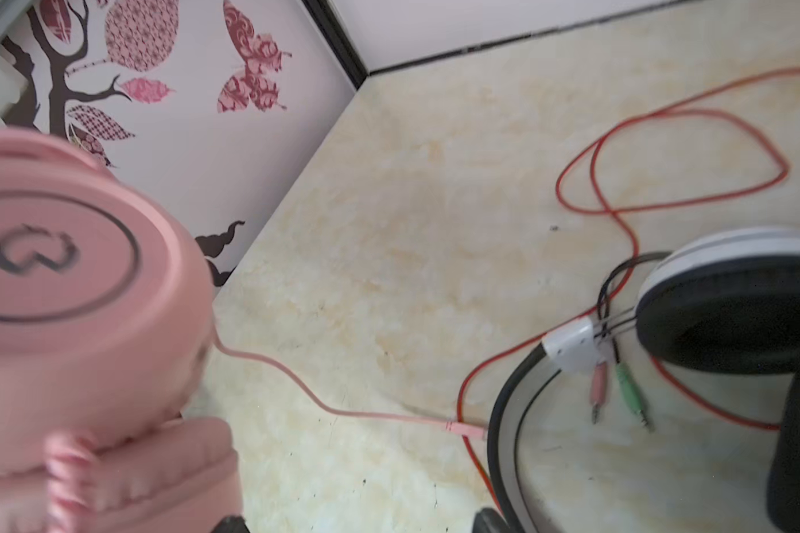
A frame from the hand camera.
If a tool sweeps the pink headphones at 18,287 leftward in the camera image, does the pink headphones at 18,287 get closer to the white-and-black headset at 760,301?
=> No.
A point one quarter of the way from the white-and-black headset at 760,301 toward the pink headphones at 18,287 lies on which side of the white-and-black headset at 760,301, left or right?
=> Left.
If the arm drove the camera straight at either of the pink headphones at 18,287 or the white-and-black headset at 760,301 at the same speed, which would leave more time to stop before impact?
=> The white-and-black headset.
